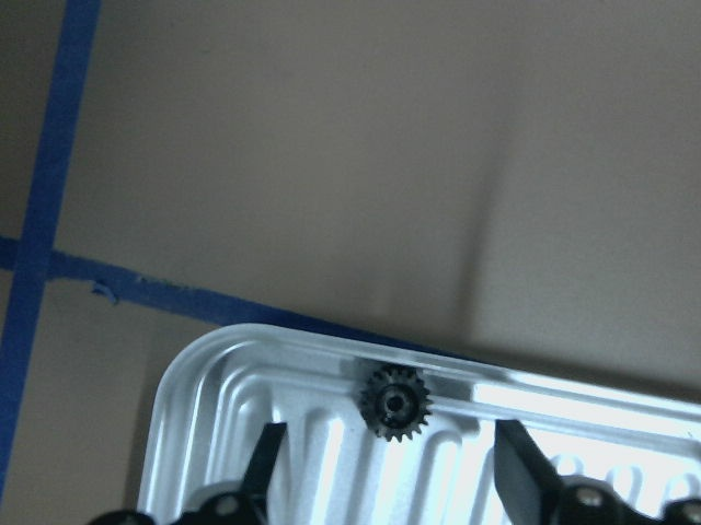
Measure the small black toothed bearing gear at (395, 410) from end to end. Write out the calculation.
Real span ≈ 2.2 cm
Endpoints: (395, 365), (395, 436)
Span in pixels = 436 − 365 = 71 px
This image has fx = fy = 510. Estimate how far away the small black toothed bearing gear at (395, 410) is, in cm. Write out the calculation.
Distance from the camera = focal length × real span / span in pixels = 510 × 2.2 / 71 = 15.8 cm
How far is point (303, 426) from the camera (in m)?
0.163
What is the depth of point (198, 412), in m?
0.160
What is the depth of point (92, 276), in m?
0.159
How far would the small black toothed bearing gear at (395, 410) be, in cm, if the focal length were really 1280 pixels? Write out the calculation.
Distance from the camera = focal length × real span / span in pixels = 1280 × 2.2 / 71 = 39.7 cm
